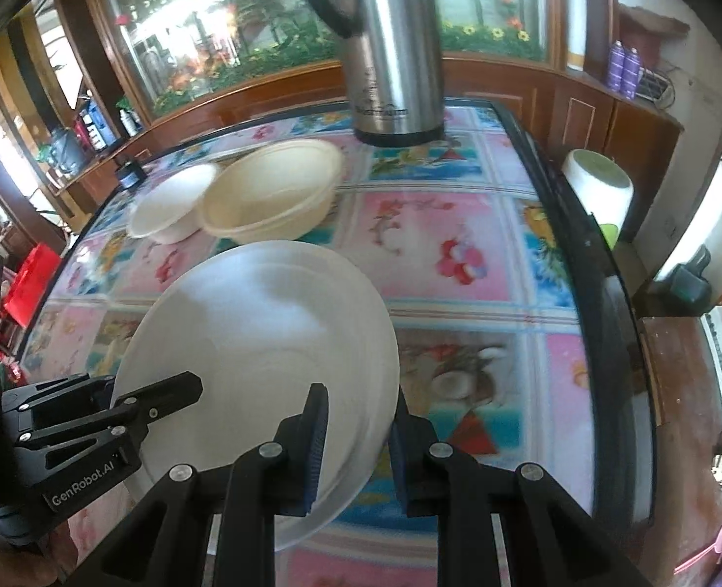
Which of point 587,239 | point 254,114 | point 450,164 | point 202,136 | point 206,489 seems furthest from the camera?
point 254,114

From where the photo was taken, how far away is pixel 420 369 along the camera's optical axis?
0.584 feet

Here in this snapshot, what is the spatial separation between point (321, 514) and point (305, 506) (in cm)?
3.1

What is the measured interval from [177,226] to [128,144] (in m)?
1.393

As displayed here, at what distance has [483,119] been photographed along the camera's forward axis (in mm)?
366

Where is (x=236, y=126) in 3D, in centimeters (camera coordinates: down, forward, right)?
(-33.5, 49.9, -24.3)

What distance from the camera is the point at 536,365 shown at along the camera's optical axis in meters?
0.165

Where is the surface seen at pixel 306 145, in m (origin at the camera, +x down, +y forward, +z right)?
(-0.152, 0.281, -0.055)

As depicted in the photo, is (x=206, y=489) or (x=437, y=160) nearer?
(x=206, y=489)

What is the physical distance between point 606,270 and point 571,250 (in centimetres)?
3.7

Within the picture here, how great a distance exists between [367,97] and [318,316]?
0.283m

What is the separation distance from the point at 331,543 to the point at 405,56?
0.420 metres

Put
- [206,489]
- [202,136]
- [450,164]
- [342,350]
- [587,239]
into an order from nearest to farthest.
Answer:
[206,489]
[342,350]
[587,239]
[450,164]
[202,136]

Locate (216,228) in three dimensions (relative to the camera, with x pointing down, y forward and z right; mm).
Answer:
(-54, 224, -118)

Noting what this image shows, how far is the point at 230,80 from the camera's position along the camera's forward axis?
944mm

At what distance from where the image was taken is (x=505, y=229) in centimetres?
23.6

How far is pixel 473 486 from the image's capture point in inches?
2.31

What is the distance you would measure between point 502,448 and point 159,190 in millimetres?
445

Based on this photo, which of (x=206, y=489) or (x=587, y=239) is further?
(x=587, y=239)

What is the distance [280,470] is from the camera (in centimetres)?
6.9

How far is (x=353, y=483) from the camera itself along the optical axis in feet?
0.282

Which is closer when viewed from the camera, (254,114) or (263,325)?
(263,325)

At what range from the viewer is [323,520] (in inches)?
3.30
